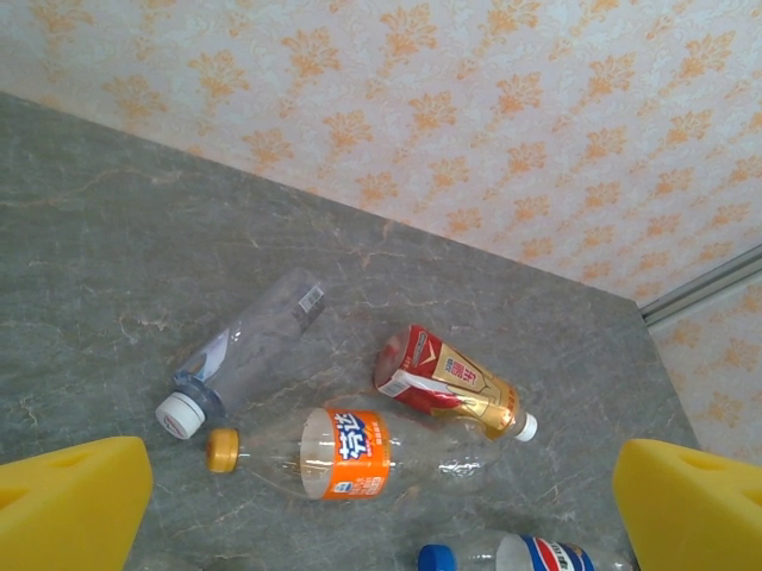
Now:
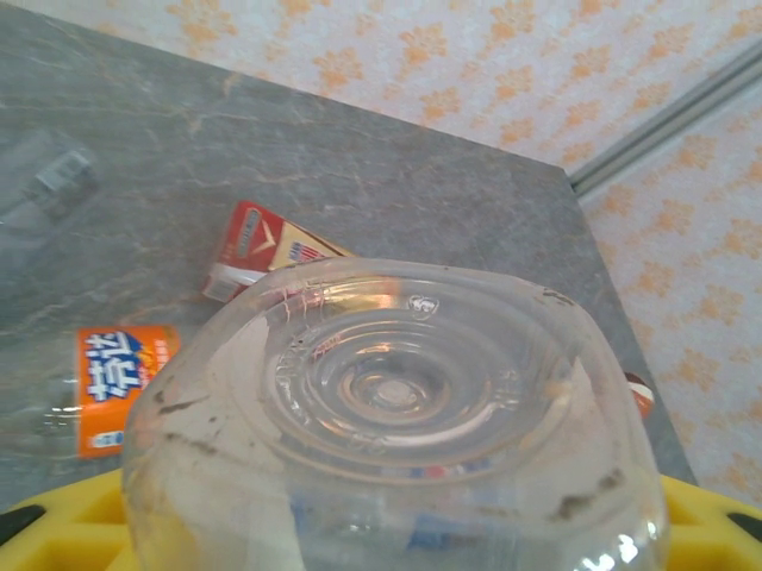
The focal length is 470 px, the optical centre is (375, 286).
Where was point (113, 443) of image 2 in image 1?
[344, 490]
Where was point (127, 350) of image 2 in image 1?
[357, 426]
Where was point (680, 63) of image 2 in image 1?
[741, 228]
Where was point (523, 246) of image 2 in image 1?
[603, 369]
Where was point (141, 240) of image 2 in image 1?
[335, 345]
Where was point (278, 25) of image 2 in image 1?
[428, 192]
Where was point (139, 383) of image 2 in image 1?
[366, 450]
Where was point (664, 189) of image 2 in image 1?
[731, 329]
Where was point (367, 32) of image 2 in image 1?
[491, 199]
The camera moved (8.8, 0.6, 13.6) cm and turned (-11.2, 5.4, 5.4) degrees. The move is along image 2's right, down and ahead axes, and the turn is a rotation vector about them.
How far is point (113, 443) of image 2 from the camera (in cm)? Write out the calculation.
Match in image 1: (344, 490)
Lens distortion: small
With the camera's turn undone = (344, 490) rotated by (11.2, -5.4, -5.4) degrees = (317, 393)
Shift in x = 317 - 113 = 204 px
Pixels from centre = 317 - 375 = -58 px
Depth = (focal length · move right - pixels from centre · move ahead) / shift = (470 · 8.8 - (-58) · 13.6) / 204 = (4136 - (-788.8)) / 204 = 4924.8 / 204 = 24.1 cm
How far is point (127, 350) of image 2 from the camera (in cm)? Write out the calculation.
Match in image 1: (357, 426)
Lens distortion: small
With the camera's turn undone = (357, 426) rotated by (11.2, -5.4, -5.4) degrees = (322, 334)
Shift in x = 322 - 127 = 195 px
Pixels from centre = 322 - 375 = -53 px
Depth = (focal length · move right - pixels from centre · move ahead) / shift = (470 · 8.8 - (-53) · 13.6) / 195 = (4136 - (-720.8)) / 195 = 4856.8 / 195 = 24.9 cm
